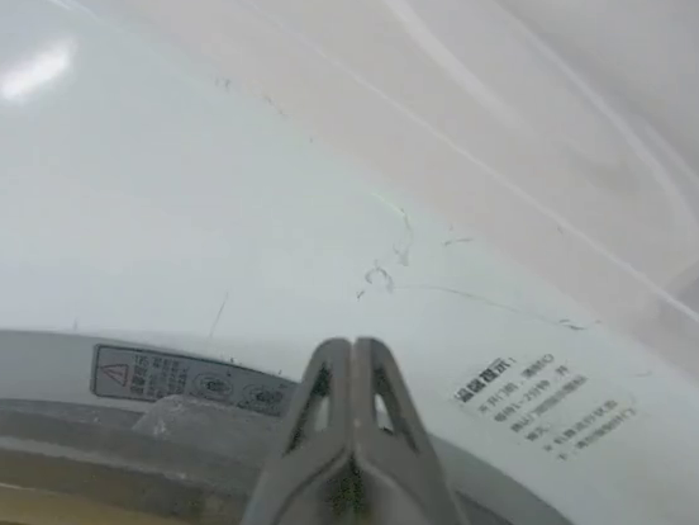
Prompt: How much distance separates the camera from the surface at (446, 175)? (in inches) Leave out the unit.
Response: 6.3

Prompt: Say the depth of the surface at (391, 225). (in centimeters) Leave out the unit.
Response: 15.4

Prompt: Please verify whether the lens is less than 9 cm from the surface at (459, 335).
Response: No

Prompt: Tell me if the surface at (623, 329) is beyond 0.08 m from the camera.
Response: Yes

